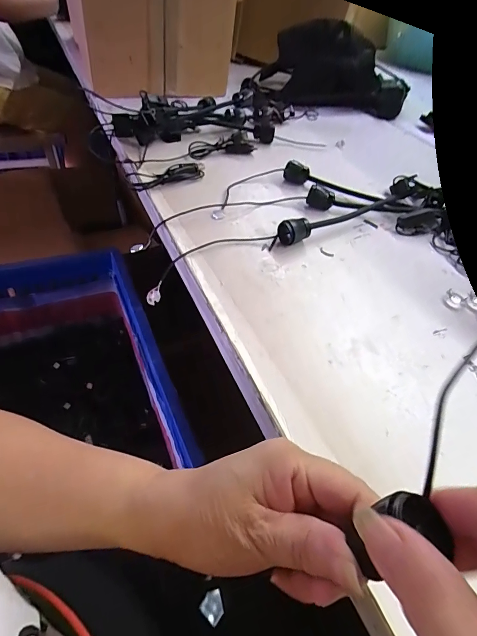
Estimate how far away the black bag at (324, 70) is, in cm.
78.8
